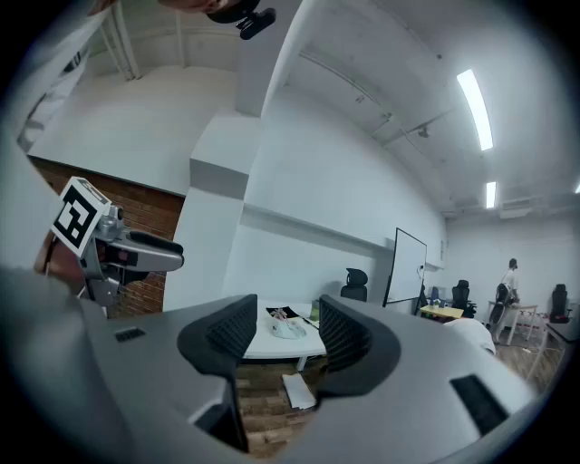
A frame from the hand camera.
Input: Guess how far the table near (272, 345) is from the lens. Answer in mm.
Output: 497
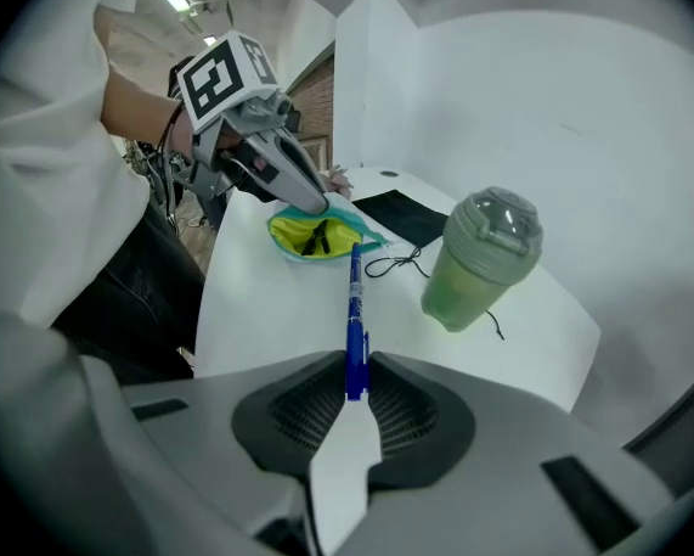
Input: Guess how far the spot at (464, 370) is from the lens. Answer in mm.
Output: 168
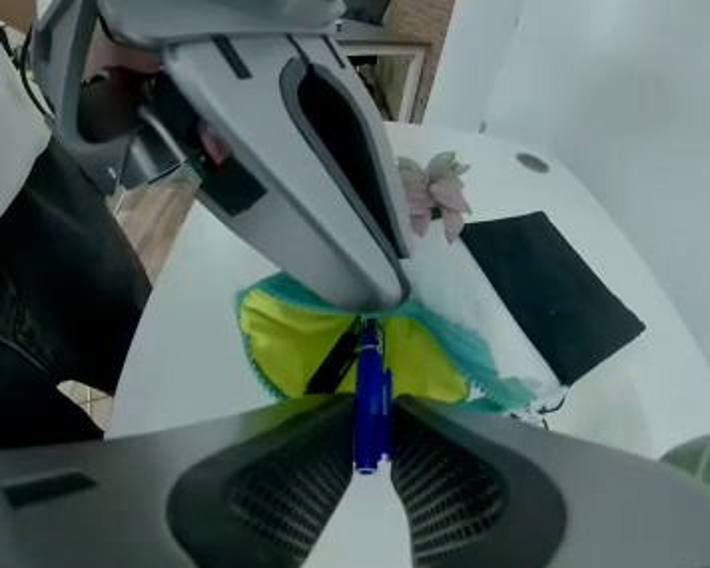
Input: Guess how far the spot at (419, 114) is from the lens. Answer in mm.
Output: 1379
